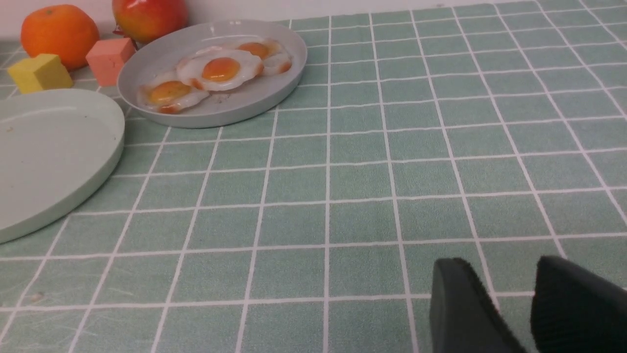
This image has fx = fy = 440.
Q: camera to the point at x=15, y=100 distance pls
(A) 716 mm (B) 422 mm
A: B
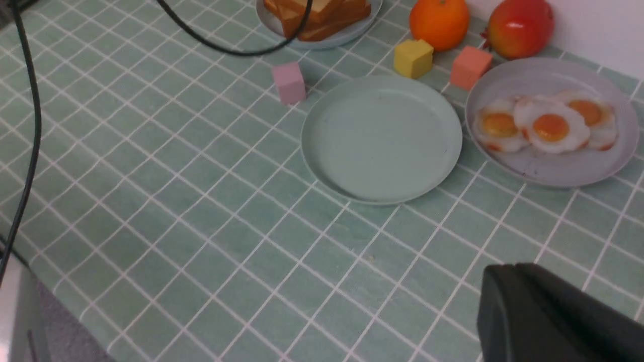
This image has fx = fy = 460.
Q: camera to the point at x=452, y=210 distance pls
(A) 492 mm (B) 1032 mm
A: A
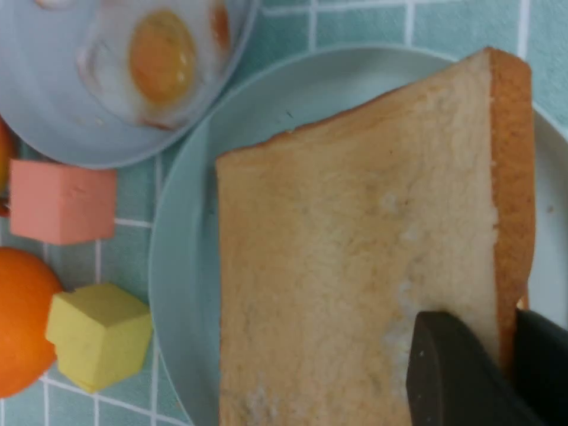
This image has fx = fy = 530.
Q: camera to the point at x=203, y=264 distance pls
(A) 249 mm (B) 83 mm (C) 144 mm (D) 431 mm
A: A
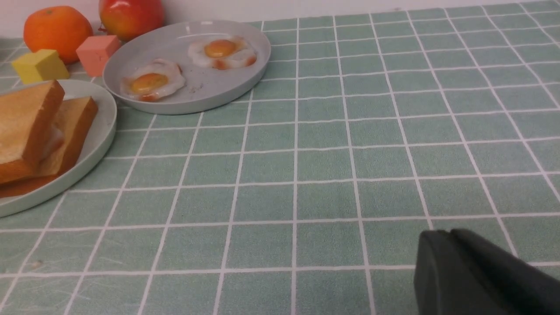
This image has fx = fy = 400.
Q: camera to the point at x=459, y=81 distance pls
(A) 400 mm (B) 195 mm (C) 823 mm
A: A
